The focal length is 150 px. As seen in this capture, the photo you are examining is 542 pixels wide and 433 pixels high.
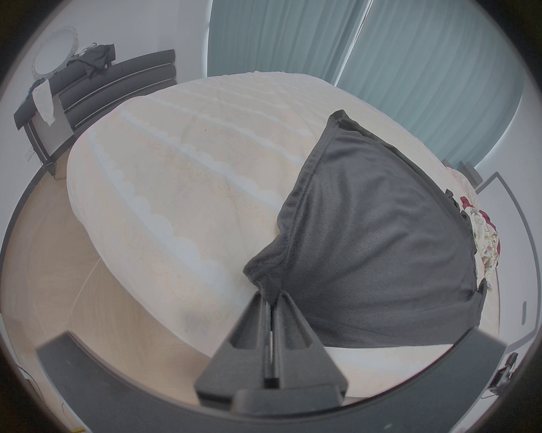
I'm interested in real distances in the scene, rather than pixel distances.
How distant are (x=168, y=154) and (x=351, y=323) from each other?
23.1cm

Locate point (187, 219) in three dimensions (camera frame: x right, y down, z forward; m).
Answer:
(-0.063, 0.002, 0.103)

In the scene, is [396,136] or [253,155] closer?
[253,155]

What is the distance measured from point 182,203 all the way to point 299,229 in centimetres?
9.7

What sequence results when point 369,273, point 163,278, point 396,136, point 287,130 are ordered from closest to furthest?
1. point 163,278
2. point 369,273
3. point 287,130
4. point 396,136

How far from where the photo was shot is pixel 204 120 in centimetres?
18.4

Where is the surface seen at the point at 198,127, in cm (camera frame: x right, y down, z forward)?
(-9.8, -12.1, 17.0)

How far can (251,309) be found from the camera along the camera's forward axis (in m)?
0.067

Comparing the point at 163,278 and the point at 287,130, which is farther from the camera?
the point at 287,130

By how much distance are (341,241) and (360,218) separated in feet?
0.126

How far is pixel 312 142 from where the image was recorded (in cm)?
20.2

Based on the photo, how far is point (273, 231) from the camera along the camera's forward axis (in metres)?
0.114

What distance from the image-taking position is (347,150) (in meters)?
0.201

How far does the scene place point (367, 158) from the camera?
0.205m

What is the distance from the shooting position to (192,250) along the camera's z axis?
93 millimetres

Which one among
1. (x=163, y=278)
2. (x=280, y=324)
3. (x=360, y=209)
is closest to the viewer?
(x=280, y=324)

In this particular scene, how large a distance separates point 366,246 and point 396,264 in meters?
0.044

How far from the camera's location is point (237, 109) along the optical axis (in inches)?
8.82

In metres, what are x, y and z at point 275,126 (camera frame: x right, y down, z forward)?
(0.007, -0.140, 0.207)

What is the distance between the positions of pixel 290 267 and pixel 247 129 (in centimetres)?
18.6

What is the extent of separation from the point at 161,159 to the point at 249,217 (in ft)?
0.380

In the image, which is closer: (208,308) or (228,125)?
(208,308)

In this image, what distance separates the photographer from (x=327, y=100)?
0.418 metres
